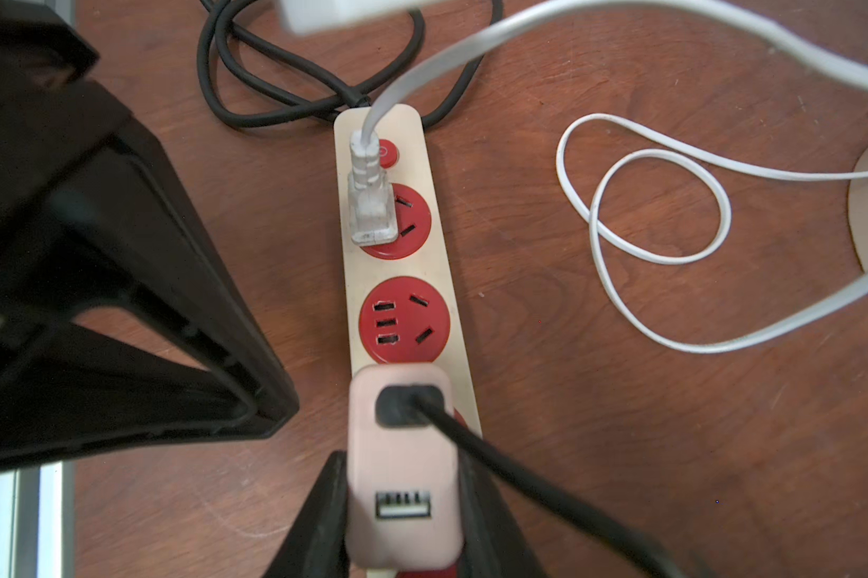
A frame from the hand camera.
Question: Please find the distance between the pink adapter at (402, 452) and the gripper's fingertips. Use mm. No need to be exact. Just the number.
Answer: 25

Question: Relative to my fingertips, how far to the side is the power strip at (402, 268) (mm)? No need to be exact. Just the number. Positive means right.
Answer: -3

Question: How much up or down, in tool terms, separates the jaws' aim from the power strip at (402, 268) (mm)? No need to be exact. Just the number. Count up as positive.
Answer: 21

Question: How much further along its pointing direction must the tool tip go to reach the level of the power strip at (402, 268) (mm)? No need to be exact. Just the number.
Answer: 72

